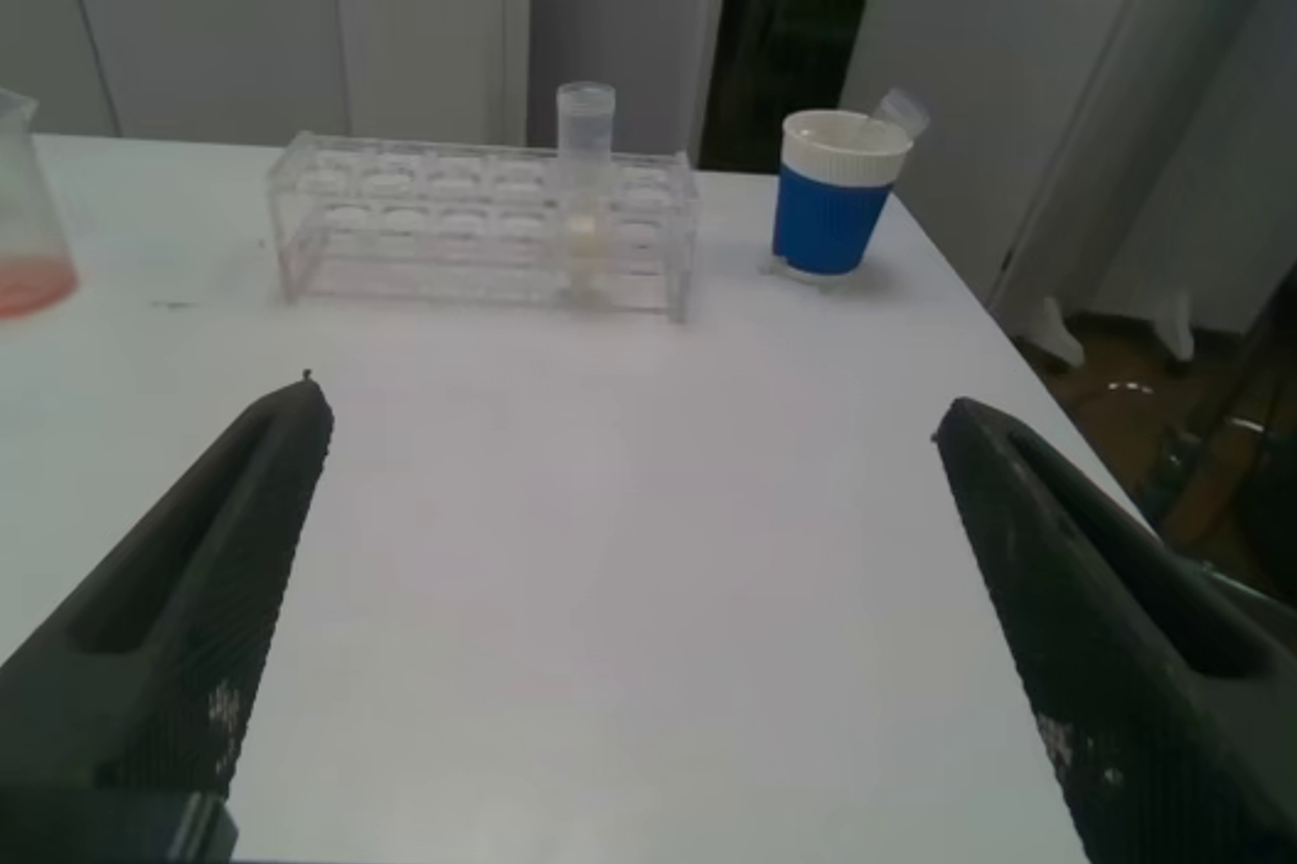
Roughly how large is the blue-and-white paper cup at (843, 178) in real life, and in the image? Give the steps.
Real size ~ 10.2 cm
Opposite edges: (835, 273), (849, 112)
Apparent size = sqrt((849 - 835)**2 + (273 - 112)**2) = 162 px
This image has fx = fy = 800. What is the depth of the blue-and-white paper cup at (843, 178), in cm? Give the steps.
Distance = focal length * real size / apparent size = 800 * 10.2 / 162 = 50.4 cm
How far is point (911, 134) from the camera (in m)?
0.482
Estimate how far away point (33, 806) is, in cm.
6.1
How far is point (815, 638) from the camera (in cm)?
30.6
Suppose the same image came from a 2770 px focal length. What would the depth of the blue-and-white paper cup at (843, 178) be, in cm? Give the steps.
Distance = focal length * real size / apparent size = 2770 * 10.2 / 162 = 174.4 cm
